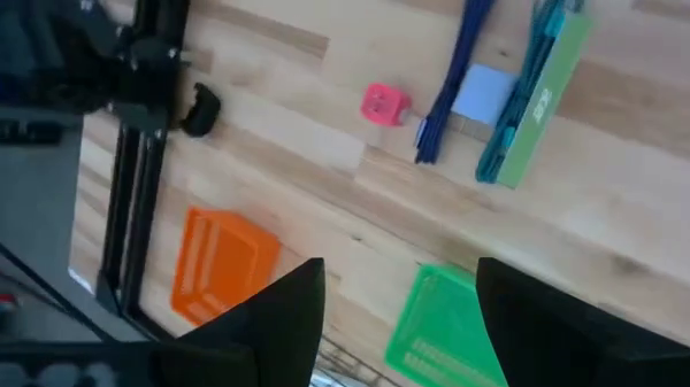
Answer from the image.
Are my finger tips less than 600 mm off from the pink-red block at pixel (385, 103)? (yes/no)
Yes
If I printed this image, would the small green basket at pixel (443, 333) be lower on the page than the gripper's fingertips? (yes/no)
Yes.
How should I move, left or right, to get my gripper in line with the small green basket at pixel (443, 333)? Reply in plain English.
The side of the gripper that the small green basket at pixel (443, 333) is on is the right.
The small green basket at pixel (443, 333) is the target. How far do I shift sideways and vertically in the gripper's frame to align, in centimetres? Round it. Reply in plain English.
The sideways and vertical offset from the gripper's axis to the small green basket at pixel (443, 333) is 6 cm to the right and 20 cm down.
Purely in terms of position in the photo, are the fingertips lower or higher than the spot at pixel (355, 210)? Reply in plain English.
In the photo, the fingertips appear lower than the spot at pixel (355, 210).
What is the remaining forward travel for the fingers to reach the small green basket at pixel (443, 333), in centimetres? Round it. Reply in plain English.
Along the gripper's pointing direction, the small green basket at pixel (443, 333) lies ahead of the fingertips by 22 cm.
